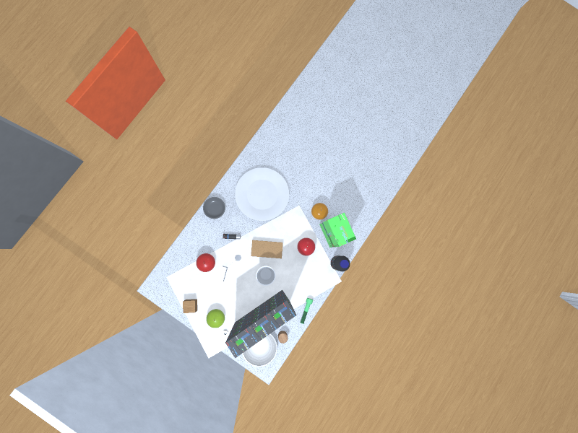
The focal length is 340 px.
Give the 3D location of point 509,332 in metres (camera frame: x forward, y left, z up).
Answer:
(2.286, -1.484, -0.780)

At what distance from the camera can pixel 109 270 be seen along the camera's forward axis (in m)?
2.163

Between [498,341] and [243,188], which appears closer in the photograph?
[243,188]

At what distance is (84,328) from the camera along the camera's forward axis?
6.943 feet

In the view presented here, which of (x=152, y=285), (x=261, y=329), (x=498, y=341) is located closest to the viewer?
(x=261, y=329)

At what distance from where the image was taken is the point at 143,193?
2.229 m

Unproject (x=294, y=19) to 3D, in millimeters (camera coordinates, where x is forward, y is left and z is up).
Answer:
(2429, -39, 1412)

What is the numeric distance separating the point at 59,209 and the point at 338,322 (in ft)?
6.376

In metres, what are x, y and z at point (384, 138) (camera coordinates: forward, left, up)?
(1.383, -0.386, 0.316)

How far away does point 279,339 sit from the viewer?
48.34 inches

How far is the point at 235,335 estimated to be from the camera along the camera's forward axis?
3.220 feet

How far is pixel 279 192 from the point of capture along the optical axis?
1.324 m

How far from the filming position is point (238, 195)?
4.287 feet

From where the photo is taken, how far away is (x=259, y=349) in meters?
1.258

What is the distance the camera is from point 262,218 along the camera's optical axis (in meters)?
1.302

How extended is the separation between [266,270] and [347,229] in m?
0.358

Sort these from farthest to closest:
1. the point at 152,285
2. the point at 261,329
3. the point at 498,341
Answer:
the point at 498,341 → the point at 152,285 → the point at 261,329

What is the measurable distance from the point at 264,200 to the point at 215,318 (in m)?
0.470

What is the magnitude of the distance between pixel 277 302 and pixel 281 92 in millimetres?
1709

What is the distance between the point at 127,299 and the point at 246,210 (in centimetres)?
132.5

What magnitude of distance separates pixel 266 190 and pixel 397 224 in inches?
51.16

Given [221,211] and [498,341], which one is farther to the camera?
[498,341]

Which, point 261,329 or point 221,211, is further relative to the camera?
point 221,211
